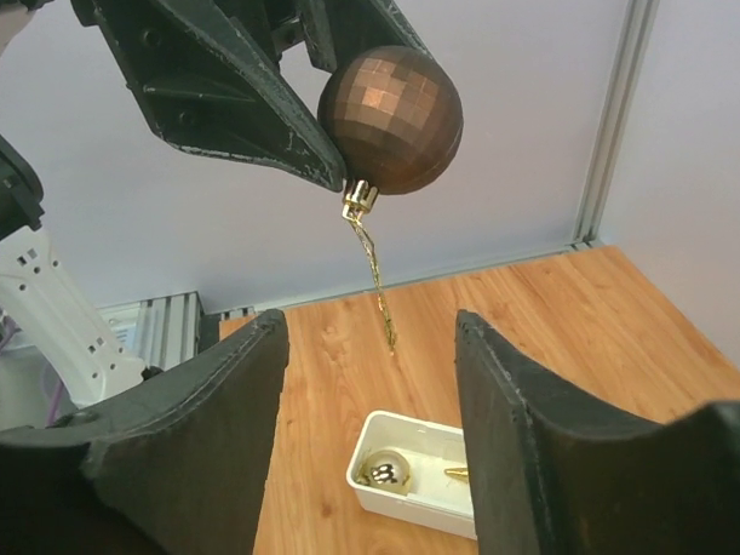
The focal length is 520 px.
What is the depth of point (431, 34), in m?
0.721
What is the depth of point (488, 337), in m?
0.118
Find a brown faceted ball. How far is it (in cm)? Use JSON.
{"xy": [391, 101], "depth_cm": 15.2}
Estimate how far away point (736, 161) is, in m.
0.666
